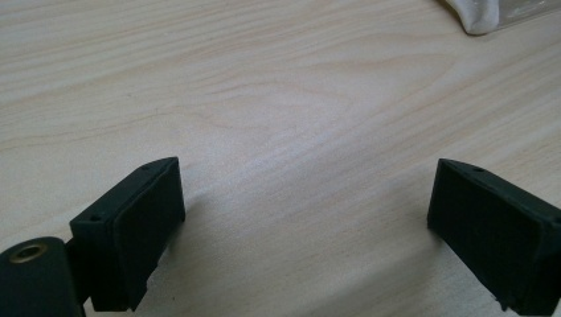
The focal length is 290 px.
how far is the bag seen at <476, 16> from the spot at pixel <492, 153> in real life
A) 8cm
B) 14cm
A)
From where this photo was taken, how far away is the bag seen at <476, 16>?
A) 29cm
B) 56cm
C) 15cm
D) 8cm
C)
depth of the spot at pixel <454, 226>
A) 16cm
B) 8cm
B)
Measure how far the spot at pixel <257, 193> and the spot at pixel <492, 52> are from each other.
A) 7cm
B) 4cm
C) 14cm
C)
